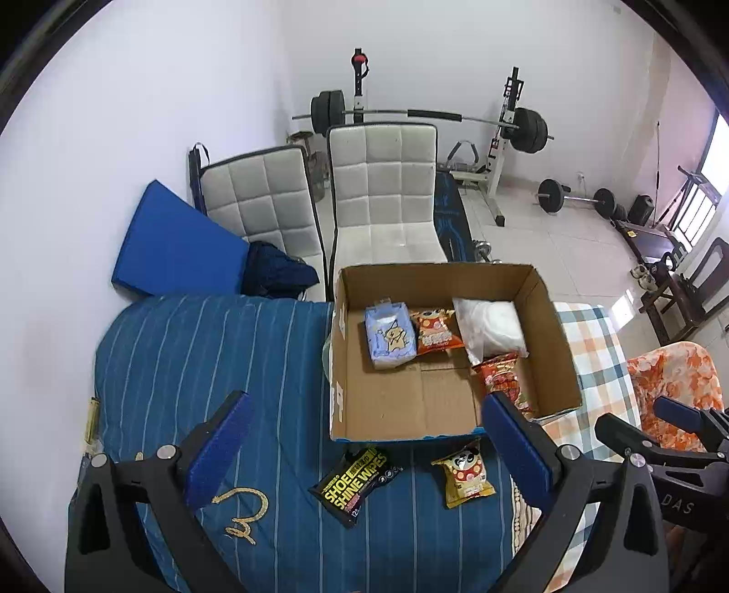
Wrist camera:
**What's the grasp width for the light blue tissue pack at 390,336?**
Close to 0.077 m.

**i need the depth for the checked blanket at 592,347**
0.439 m.

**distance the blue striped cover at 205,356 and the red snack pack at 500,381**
They're about 0.511 m apart.

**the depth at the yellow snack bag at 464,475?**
Roughly 0.323 m from the viewpoint.

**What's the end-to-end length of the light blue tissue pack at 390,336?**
Somewhere around 0.110 m.

